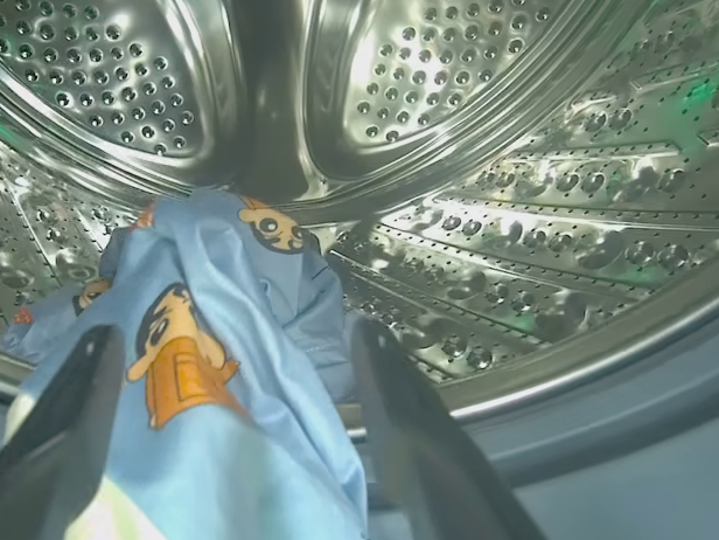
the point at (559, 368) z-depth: 20.0cm
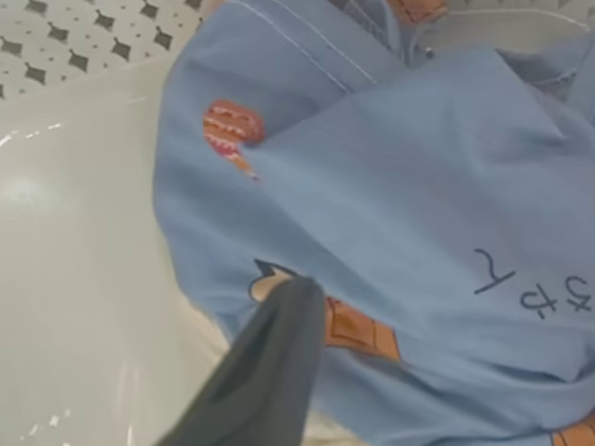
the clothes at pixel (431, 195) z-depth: 17.6cm
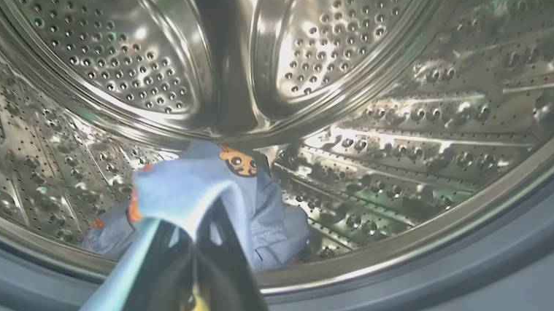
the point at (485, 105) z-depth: 32.4cm
